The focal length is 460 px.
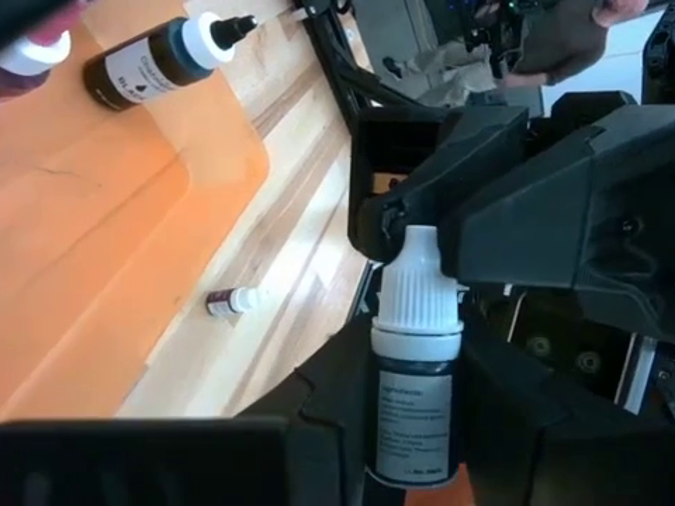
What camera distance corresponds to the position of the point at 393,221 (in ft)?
0.309

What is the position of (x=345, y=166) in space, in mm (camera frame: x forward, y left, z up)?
(619, -11, 117)

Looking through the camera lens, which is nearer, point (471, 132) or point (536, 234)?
point (536, 234)

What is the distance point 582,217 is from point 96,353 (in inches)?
10.88

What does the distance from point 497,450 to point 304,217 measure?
1.473 ft

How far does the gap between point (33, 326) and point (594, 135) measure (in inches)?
10.79

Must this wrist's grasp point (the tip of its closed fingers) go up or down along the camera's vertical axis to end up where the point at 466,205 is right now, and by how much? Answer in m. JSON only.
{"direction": "up", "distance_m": 0.029}

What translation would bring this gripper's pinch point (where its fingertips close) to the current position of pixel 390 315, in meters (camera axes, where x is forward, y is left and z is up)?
(-0.021, 0.008, 0.008)

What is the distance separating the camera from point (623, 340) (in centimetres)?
15.8

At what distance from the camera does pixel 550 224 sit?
0.093 m

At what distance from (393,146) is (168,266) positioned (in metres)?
0.207

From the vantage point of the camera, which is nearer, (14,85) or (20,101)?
(14,85)

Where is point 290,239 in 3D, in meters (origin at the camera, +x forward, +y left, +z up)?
(0.479, 0.048, 0.014)

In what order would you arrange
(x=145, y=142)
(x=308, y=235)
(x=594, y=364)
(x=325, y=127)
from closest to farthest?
(x=594, y=364)
(x=145, y=142)
(x=308, y=235)
(x=325, y=127)

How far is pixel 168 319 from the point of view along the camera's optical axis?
0.328 m

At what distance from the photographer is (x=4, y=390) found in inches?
9.28

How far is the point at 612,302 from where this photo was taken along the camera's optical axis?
115mm

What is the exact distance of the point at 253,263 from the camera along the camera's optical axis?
16.59 inches

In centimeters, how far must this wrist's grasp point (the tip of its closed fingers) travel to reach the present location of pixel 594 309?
5.4

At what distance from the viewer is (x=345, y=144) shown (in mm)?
629

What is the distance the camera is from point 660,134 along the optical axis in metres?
0.099

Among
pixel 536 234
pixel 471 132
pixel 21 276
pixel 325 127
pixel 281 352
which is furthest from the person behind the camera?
pixel 325 127

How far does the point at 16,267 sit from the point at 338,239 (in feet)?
1.201

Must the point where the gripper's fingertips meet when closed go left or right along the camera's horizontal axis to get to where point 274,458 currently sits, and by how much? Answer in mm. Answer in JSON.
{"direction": "left", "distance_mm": 23}

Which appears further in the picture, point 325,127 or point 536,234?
point 325,127

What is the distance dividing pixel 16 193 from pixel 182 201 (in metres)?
0.115

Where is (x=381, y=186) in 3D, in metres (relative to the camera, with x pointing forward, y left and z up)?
(0.199, -0.020, 0.029)
